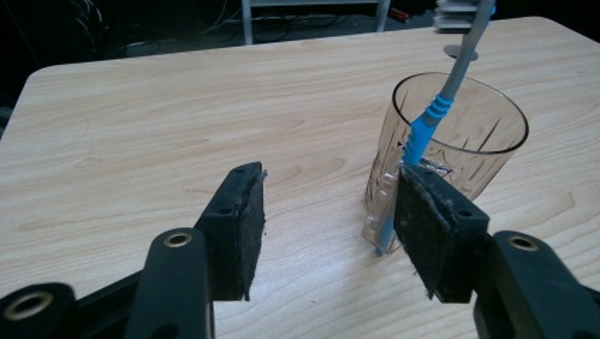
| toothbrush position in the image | 433,120 |
